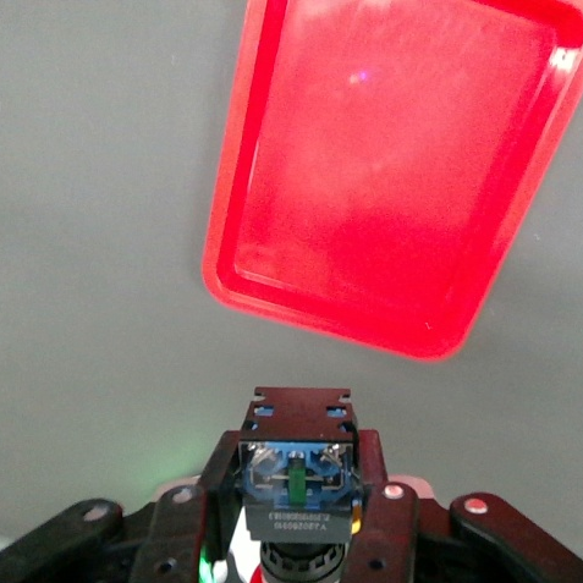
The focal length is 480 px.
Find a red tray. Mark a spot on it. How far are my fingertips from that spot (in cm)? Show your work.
Where the fingertips would meet: pixel (301, 477), depth: about 16.4 cm
Red tray: pixel (396, 127), depth: about 40.8 cm
Forward = object depth - fingertip depth = 40.8 - 16.4 = 24.4 cm
Right of the fingertips: about 6.7 cm
Down from the fingertips: about -21.0 cm
Total distance = sqrt(forward^2 + right^2 + down^2) = sqrt(24.4^2 + 6.7^2 + (-21.0)^2) = 32.9 cm
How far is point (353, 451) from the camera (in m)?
0.134
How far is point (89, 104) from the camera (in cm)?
41.8
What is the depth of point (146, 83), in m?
0.407
